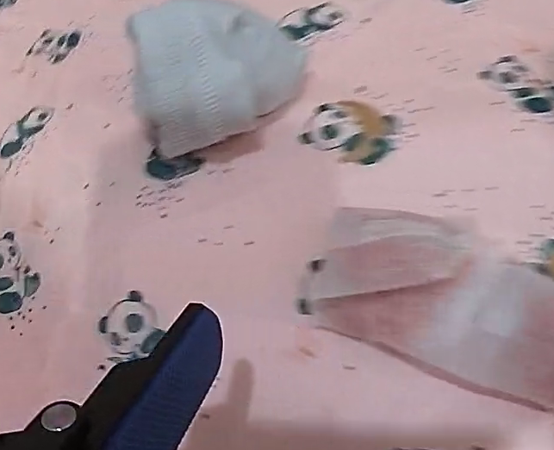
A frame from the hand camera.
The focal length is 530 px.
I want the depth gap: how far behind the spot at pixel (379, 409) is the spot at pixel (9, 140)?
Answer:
around 0.085m
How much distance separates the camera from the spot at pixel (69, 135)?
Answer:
around 0.230m
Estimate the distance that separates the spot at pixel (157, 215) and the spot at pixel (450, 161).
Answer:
around 0.113m
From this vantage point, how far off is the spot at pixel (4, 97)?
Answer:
around 0.256m
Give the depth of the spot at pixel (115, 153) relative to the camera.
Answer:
around 0.219m
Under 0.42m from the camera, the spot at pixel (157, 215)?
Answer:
yes
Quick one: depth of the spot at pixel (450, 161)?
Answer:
around 0.190m
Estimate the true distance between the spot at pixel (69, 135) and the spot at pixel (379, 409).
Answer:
around 0.175m
